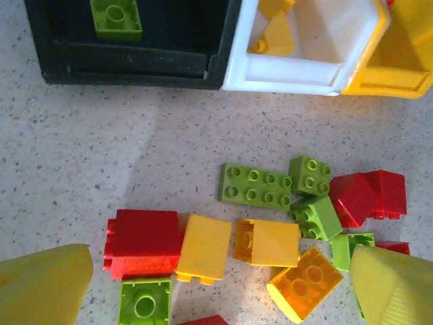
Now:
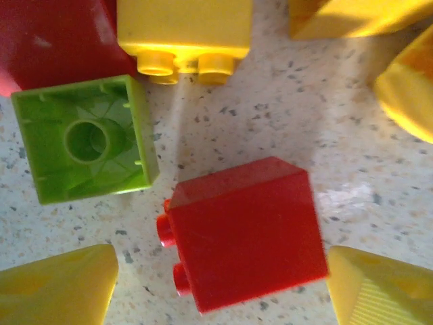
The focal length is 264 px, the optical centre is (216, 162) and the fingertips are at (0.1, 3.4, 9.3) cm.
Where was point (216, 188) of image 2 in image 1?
out of view
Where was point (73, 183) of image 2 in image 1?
out of view
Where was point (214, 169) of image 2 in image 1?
[189, 319]
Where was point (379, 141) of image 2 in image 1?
[267, 311]
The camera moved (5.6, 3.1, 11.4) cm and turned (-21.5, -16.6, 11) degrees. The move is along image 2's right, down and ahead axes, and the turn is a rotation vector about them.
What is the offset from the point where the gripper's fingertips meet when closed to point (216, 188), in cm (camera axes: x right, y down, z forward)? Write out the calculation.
Match in image 1: out of view, so can't triangulate
Estimated depth ≈ 7.6 cm
Right of the camera = (x − centre x) × depth ÷ focal length = (216 − 216) × 7.6 ÷ 264 = 0.0 cm
Down from the camera = (y − centre y) × depth ÷ focal length = (188 − 162) × 7.6 ÷ 264 = 0.7 cm
From the fingertips = (right, down, depth) − fingertips = (0.0, 0.7, 7.6) − (0.1, 3.4, 9.3) = (-0.1, -2.7, -1.7) cm
Between the fingers? no
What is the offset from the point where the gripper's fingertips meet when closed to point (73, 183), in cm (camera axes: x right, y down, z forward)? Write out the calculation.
Match in image 1: out of view, so can't triangulate
Estimated depth ≈ 8.2 cm
Right of the camera = (x − centre x) × depth ÷ focal length = (73 − 216) × 8.2 ÷ 264 = -4.4 cm
Down from the camera = (y − centre y) × depth ÷ focal length = (183 − 162) × 8.2 ÷ 264 = 0.7 cm
From the fingertips = (right, down, depth) − fingertips = (-4.4, 0.7, 8.2) − (0.1, 3.4, 9.3) = (-4.5, -2.7, -1.1) cm
Between the fingers? no
